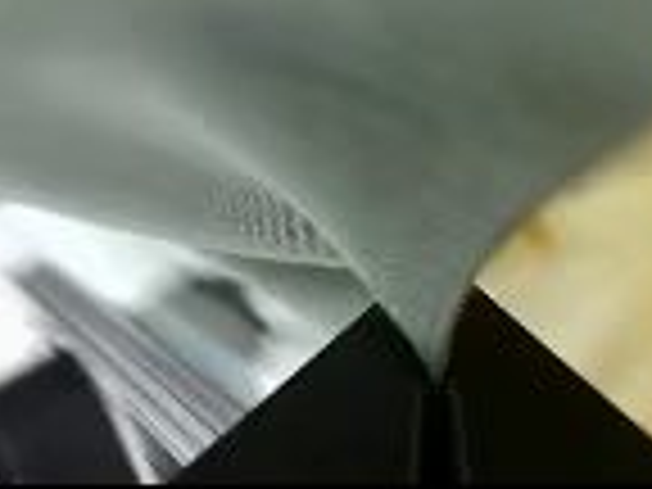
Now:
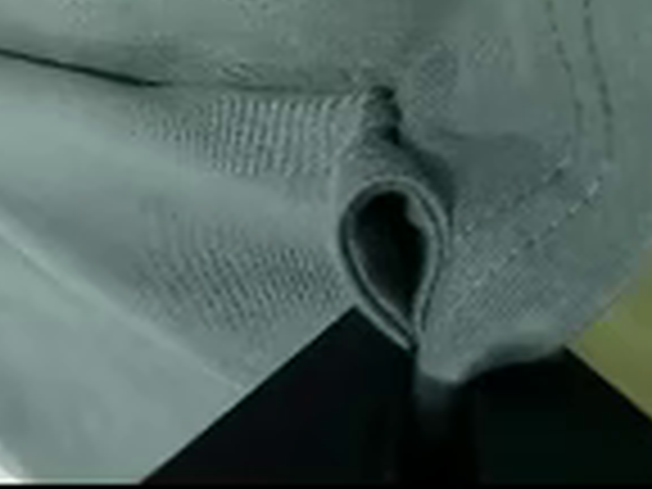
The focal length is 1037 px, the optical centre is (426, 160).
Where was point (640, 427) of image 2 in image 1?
on the gripper
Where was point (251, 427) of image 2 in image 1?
on the gripper
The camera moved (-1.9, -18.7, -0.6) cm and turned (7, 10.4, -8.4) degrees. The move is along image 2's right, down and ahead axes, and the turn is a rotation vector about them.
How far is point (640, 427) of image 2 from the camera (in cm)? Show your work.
Match in image 1: it moves with the camera, so can't triangulate
Depth by eye ≈ 14.7 cm
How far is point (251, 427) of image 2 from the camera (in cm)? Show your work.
Match in image 1: it moves with the camera, so can't triangulate
Depth by eye ≈ 14.1 cm
